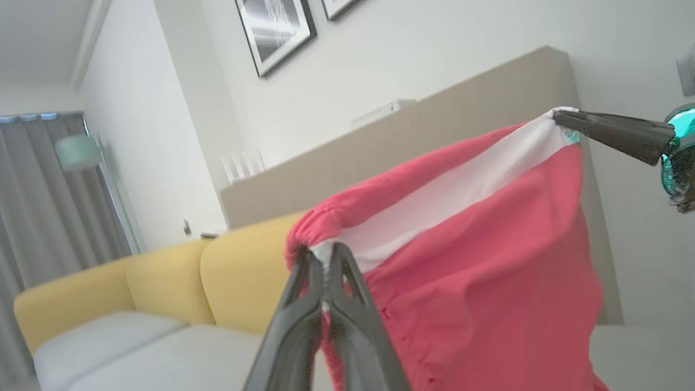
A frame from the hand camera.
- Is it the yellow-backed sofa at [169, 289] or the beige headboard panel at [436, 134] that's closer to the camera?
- the beige headboard panel
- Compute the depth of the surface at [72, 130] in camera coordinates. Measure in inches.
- 114.2 in
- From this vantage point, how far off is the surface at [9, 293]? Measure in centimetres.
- 230.3 cm
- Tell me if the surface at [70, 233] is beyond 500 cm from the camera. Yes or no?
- no
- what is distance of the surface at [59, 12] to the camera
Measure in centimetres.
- 215.9 cm
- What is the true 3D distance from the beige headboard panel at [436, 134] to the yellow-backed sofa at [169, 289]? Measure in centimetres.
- 145.5 cm
